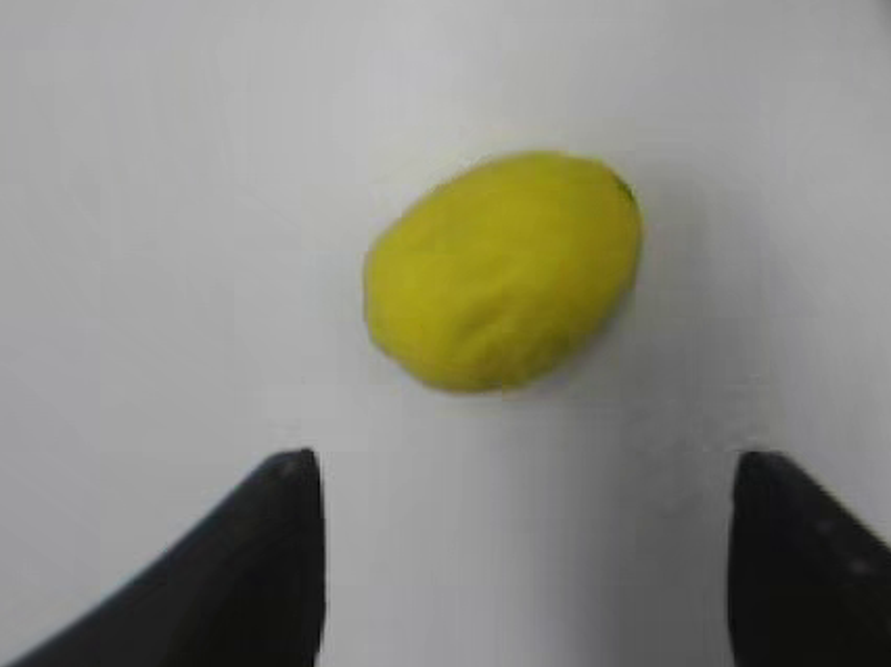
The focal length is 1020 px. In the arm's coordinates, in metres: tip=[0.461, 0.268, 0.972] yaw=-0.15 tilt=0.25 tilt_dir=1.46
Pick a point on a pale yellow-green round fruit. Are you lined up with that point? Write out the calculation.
Pale yellow-green round fruit: pixel (503, 270)
Where the gripper would land: (525, 306)
Offset right in the image ≈ -0.006 m
Offset up in the image ≈ 0.010 m
Image right, in the arm's axes = (cos(yaw), sin(yaw)) = (cos(-0.15), sin(-0.15)) = (0.989, -0.149)
Image up, in the arm's axes = (-sin(yaw), cos(yaw)) = (0.149, 0.989)
Move = offset right × image right + offset up × image up = -0.006 × (0.989, -0.149) + 0.010 × (0.149, 0.989) = (-0.004, 0.011) m
Target = tip + move = (0.461, 0.268) + (-0.004, 0.011) = (0.457, 0.279) m
Length of the move = √((-0.004)² + 0.011²) = 0.012 m
Lined up (within 0.02 m)? 0.012 < 0.02, so yes
